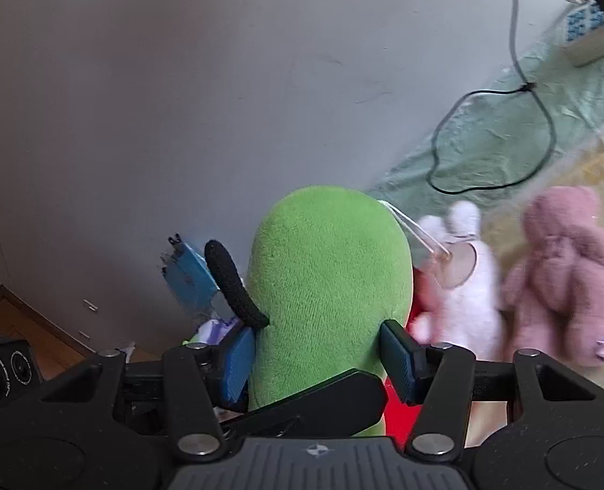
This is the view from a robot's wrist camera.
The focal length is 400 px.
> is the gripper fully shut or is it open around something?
partly open, gripping a plush
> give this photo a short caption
gripper holding a green plush
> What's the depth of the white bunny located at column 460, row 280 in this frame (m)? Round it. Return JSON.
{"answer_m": 0.31}
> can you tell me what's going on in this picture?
a robot gripper is holding a green plush object up close, with a white bunny toy, a pink teddy bear and a black cable in the background.
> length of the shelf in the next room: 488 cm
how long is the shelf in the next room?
488 cm
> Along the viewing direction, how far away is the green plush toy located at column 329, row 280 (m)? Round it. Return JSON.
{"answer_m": 0.14}
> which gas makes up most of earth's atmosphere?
nitrogen
